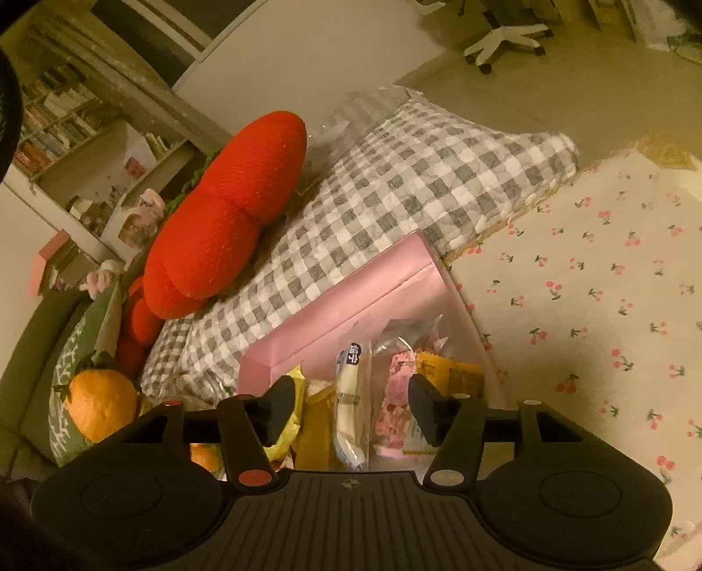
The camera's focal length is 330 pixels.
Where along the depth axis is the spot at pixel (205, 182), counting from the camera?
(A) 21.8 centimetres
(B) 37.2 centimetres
B
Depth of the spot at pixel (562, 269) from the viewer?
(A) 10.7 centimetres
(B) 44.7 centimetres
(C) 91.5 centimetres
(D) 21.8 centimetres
D
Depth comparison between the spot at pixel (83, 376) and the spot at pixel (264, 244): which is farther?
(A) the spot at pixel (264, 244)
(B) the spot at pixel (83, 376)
A
